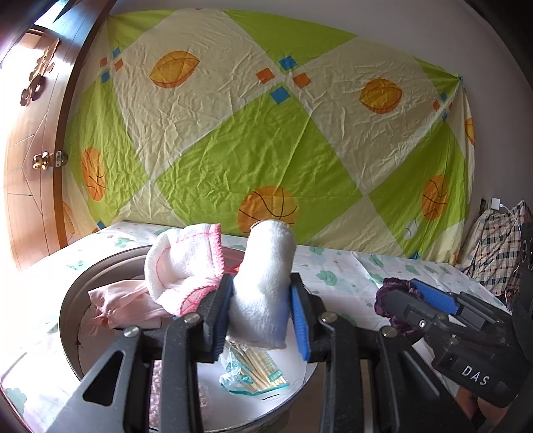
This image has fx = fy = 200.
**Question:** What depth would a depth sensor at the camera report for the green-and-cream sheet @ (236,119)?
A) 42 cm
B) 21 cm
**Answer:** A)

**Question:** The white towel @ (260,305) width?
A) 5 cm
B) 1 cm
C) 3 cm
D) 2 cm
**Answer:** C)

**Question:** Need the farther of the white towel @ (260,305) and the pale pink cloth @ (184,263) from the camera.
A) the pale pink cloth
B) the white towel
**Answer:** A)

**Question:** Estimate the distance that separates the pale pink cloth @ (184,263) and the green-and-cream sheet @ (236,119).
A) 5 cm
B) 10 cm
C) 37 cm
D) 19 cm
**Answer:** C)

